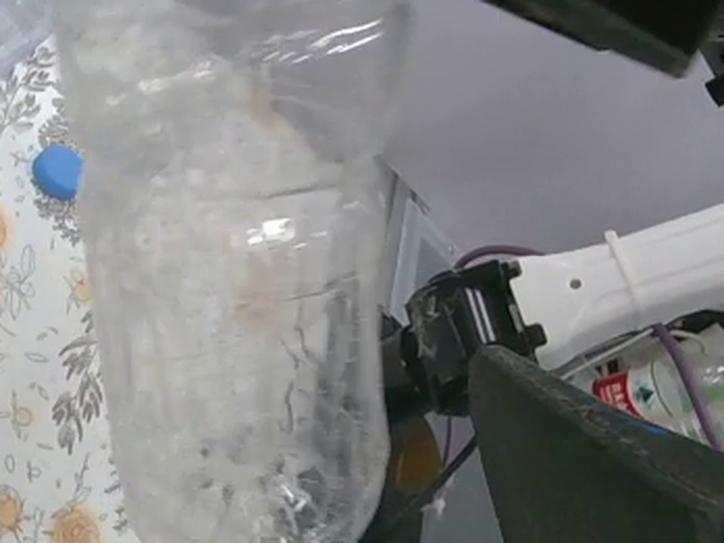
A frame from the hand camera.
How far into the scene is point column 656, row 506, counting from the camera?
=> It's 88 millimeters away.
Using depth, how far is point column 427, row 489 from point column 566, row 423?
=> My estimate is 526 millimeters.
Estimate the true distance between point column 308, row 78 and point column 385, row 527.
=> About 486 millimeters, straight-line.
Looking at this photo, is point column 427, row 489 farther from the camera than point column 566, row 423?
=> Yes.
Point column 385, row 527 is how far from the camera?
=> It's about 565 millimeters away.
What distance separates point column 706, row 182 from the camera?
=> About 797 millimeters from the camera.
